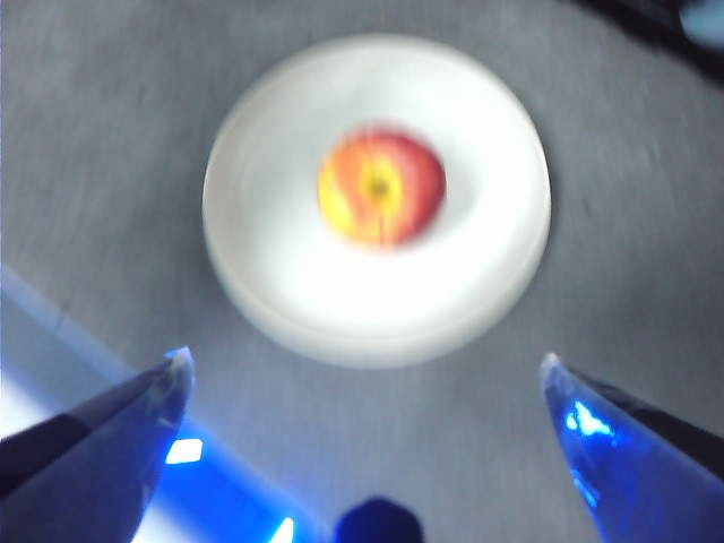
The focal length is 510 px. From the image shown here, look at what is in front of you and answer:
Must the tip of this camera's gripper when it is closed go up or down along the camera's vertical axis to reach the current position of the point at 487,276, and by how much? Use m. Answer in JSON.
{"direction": "up", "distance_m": 0.022}

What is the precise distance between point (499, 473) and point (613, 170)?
0.19 meters

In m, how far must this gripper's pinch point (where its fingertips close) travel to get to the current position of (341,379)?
0.17

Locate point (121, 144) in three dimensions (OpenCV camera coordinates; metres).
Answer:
(-0.166, -0.084, 0.341)

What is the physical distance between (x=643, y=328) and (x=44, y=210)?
0.38 metres

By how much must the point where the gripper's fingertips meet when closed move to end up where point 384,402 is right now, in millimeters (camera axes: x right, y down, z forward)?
(8, 52, 164)

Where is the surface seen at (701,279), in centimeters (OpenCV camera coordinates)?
(19.2, 0.6, 29.7)

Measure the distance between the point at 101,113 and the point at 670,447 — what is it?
0.37 meters

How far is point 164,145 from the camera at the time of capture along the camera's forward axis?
33.9cm

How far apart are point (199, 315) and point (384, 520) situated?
162 millimetres

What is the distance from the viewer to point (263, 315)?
31.2 cm

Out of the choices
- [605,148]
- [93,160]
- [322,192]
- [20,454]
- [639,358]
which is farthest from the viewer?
[93,160]

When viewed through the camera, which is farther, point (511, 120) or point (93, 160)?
point (93, 160)

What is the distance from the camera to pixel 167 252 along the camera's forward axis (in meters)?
0.33

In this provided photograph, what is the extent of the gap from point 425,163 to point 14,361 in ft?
0.92

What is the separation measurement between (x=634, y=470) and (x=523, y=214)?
0.22m

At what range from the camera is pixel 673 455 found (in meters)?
0.09

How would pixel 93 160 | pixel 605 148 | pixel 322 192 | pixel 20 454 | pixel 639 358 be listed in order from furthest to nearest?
pixel 93 160
pixel 605 148
pixel 639 358
pixel 322 192
pixel 20 454

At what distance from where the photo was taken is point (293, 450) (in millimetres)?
296

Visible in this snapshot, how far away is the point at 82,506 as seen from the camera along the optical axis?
86 mm

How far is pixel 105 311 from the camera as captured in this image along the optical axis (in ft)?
1.05

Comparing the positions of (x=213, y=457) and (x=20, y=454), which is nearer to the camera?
(x=20, y=454)

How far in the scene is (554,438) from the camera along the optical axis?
28.7cm

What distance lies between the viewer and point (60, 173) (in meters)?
0.34

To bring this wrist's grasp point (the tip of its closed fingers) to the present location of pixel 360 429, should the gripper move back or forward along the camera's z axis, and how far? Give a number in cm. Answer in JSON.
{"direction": "forward", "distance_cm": 16.2}

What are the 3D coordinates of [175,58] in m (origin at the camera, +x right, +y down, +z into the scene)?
(-0.134, -0.145, 0.352)

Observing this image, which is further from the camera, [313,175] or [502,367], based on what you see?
[313,175]
